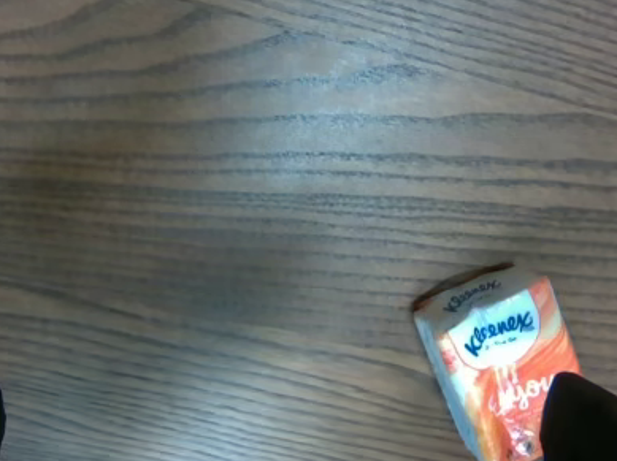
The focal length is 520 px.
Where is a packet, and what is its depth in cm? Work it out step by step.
Pixel: (492, 330)
Opposite edges: (443, 390), (570, 339)
Size in the image = sqrt((570 - 443)**2 + (390 - 339)**2) = 137 px
True size ~ 5.5 cm
Distance = focal length * true size / size in the image = 520 * 5.5 / 137 = 20.9 cm
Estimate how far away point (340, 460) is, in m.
0.234
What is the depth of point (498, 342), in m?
0.205
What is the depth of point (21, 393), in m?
0.214
